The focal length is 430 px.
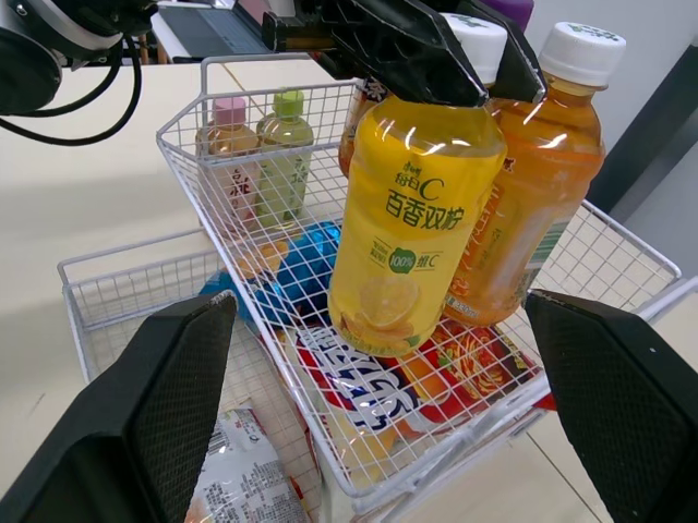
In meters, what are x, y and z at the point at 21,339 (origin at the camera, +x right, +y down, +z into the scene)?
(-0.286, 0.070, 0.367)

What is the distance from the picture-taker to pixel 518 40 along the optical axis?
150mm

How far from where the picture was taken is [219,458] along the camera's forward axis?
0.963 ft

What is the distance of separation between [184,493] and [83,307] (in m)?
0.395

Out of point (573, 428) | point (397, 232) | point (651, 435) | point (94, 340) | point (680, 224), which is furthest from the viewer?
point (680, 224)

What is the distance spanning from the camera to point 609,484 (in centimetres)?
7.2

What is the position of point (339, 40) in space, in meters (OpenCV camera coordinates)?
(-0.004, -0.075, 0.146)

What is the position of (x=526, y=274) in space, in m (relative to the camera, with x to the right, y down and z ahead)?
(0.099, 0.008, 0.243)

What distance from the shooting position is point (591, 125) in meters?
0.197

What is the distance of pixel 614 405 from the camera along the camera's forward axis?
70mm

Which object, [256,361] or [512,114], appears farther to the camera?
[256,361]

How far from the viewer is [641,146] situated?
724 mm

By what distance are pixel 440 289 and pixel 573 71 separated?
0.109 metres

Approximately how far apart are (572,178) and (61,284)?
0.442 m

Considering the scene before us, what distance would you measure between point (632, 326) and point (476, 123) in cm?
10.1

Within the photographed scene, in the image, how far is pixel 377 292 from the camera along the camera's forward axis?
206mm

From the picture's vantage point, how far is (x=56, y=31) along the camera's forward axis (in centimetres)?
26.4

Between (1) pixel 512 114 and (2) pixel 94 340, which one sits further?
(2) pixel 94 340

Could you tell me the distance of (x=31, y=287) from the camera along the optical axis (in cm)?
40.2

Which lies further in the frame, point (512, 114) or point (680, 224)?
point (680, 224)

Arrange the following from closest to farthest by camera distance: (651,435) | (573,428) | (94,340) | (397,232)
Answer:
1. (651,435)
2. (573,428)
3. (397,232)
4. (94,340)

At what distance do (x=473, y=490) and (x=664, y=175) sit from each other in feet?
2.251
